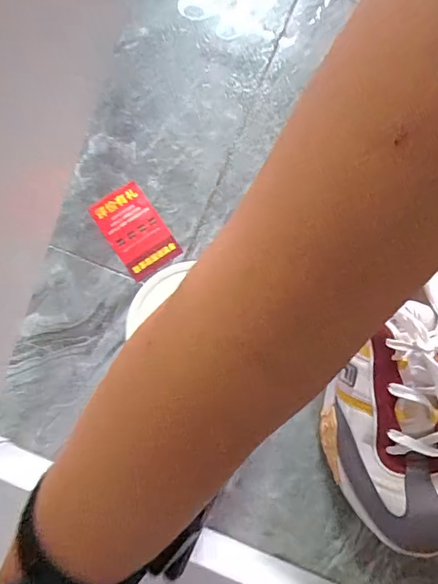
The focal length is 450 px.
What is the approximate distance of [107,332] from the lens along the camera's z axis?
1.335ft

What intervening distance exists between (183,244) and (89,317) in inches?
4.33

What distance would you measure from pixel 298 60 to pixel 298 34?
0.094 ft

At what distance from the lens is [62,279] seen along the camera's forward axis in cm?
41.2

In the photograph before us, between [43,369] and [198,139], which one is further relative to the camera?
[198,139]

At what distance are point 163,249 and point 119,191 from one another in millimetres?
71

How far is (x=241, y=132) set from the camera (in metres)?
0.449

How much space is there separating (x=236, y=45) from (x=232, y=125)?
84 mm

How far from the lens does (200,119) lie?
17.61 inches

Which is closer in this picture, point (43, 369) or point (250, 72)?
point (43, 369)

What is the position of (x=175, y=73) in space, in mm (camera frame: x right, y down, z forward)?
(-43, -219, 451)

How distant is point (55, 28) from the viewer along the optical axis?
40.1cm

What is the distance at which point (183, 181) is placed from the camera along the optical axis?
0.434 meters

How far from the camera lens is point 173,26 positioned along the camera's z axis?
458mm

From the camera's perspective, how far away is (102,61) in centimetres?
44.7

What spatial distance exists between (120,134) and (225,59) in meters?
0.134

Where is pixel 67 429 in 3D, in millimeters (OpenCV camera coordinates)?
(-131, 120, 392)

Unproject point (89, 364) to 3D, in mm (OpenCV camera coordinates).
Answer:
(-116, 65, 402)

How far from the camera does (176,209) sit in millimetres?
429

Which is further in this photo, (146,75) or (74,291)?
(146,75)

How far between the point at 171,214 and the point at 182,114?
0.343 ft
